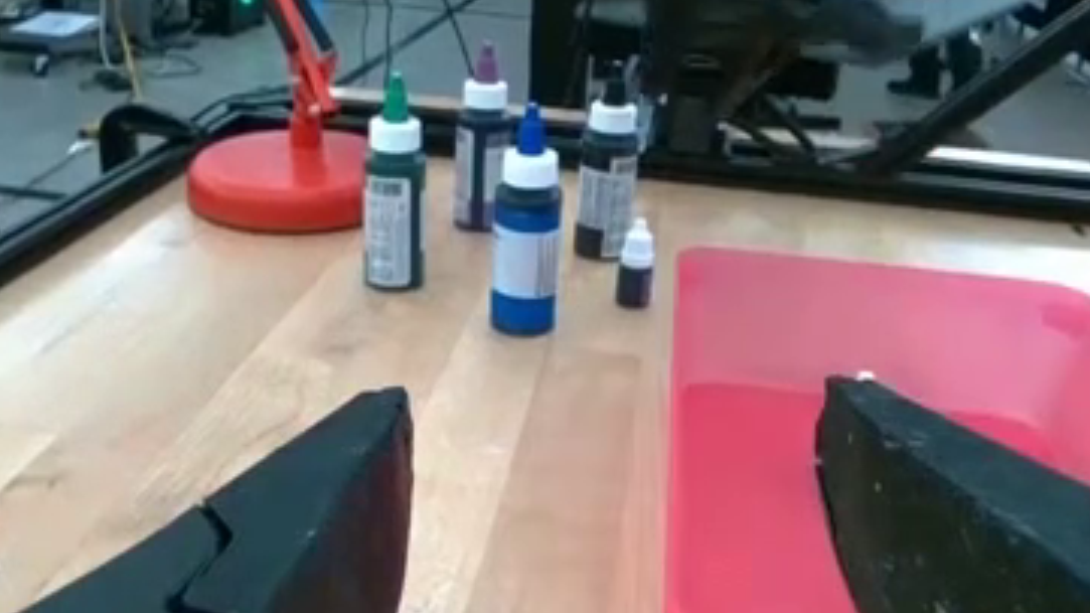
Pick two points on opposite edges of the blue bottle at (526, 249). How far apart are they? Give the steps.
Actual size ≈ 11.9 cm
Endpoints: (526, 107), (526, 333)
Size in the image = 333 − 107 = 226 px
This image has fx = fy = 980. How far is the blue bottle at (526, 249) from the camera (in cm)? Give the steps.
Depth = focal length × actual size ÷ size in the image = 980 × 11.9 ÷ 226 = 51.6 cm
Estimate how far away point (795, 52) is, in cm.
47.2
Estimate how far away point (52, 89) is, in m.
3.279
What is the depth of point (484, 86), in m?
0.615
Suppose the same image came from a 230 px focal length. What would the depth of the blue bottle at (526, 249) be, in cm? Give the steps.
Depth = focal length × actual size ÷ size in the image = 230 × 11.9 ÷ 226 = 12.1 cm
